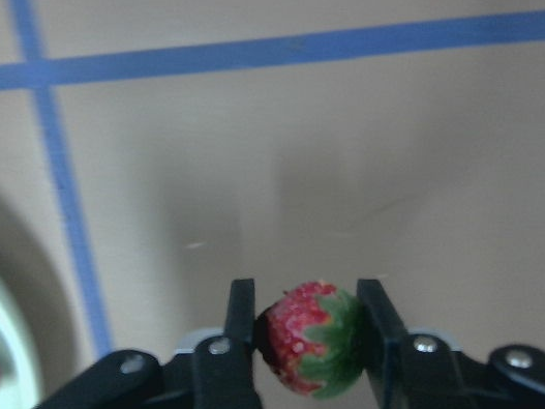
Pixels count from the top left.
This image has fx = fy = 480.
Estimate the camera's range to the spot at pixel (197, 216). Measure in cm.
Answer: Approx. 19.4 cm
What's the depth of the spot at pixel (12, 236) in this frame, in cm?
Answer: Approx. 20.4 cm
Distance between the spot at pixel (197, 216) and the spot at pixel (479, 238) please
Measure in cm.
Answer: Approx. 11.0 cm
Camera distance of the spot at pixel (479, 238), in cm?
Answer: Approx. 18.6 cm
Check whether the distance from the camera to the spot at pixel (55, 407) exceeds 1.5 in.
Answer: Yes
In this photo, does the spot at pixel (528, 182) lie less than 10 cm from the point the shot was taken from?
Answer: No
